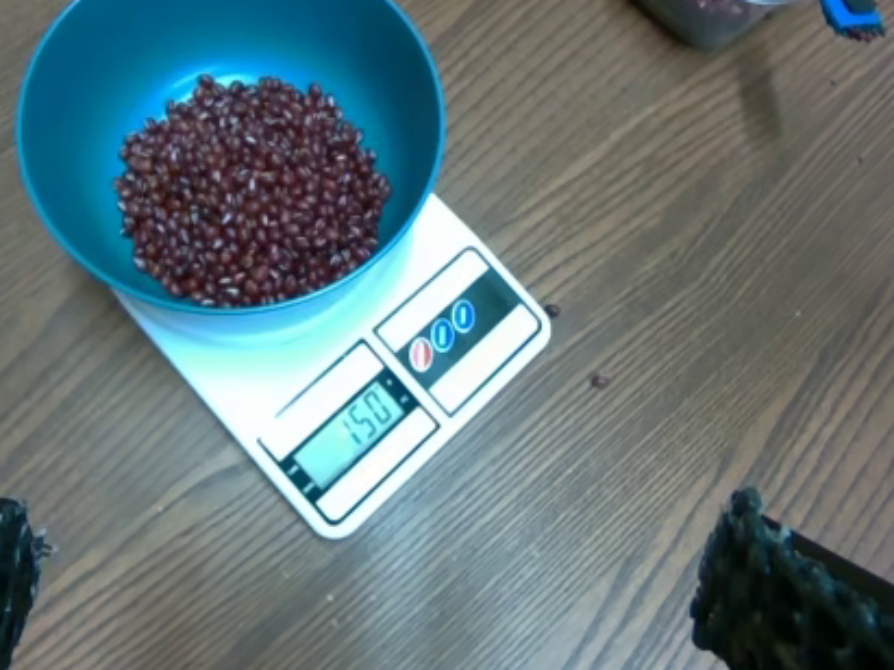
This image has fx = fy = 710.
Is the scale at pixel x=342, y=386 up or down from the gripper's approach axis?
Down.
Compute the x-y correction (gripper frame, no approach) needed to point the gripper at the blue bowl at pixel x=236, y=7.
Left 6.7 cm, up 4.7 cm.
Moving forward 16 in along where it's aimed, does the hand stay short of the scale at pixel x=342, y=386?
Nope.
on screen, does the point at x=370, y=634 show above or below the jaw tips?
Below.
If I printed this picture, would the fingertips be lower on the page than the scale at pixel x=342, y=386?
Yep.
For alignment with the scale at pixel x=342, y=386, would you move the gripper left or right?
Left.
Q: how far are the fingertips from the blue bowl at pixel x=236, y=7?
~29.2 cm.
